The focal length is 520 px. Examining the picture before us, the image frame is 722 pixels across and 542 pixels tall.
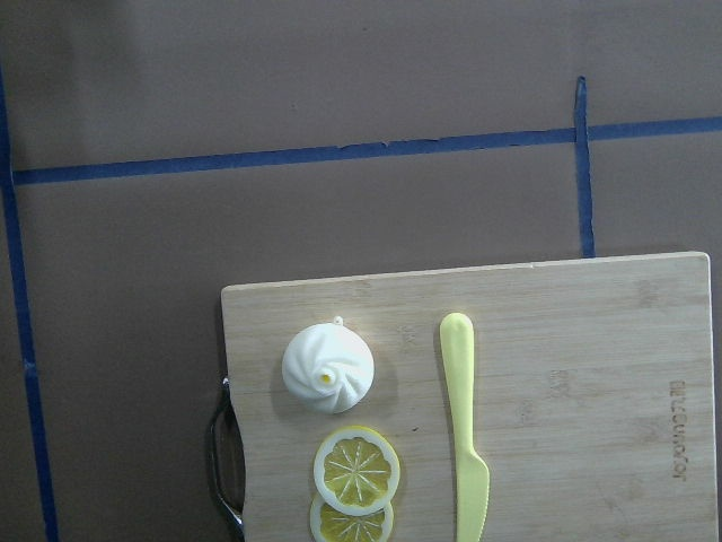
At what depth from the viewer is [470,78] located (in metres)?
0.358

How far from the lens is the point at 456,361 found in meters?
0.354

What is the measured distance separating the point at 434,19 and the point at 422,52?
2.3cm

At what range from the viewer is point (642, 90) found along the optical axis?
357mm

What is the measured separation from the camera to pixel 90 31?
357mm

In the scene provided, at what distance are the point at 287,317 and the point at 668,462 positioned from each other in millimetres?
284

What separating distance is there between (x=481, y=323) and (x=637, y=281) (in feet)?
0.363

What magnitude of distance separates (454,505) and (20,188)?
1.228ft

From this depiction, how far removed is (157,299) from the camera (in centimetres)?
36.7

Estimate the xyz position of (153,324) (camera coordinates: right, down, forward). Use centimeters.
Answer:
(-14.6, 3.5, 36.8)

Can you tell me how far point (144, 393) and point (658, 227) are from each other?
37.8 cm

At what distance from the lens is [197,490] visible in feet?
1.230

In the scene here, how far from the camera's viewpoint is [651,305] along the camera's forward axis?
1.180ft

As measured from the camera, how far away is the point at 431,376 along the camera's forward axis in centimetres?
36.3

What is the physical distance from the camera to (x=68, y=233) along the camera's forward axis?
365mm

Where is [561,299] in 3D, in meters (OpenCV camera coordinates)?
(0.137, 0.018, 0.360)

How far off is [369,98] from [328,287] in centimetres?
13.2

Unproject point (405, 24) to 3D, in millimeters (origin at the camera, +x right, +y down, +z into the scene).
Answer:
(30, -169, 355)
